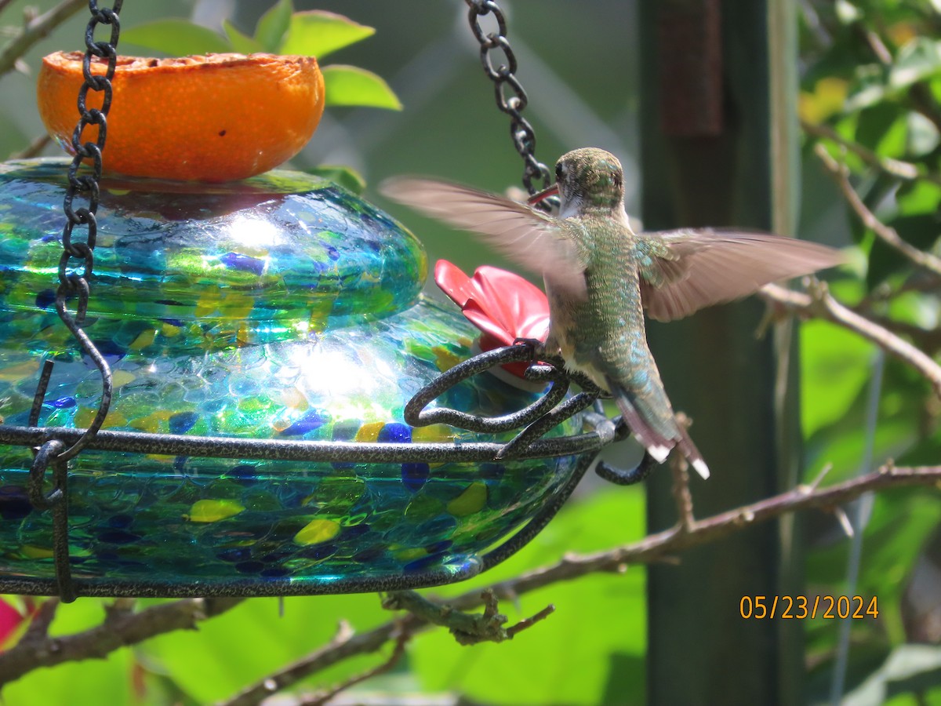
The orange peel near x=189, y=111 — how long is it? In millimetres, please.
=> 68mm.
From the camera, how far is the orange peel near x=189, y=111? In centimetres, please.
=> 40.5cm.
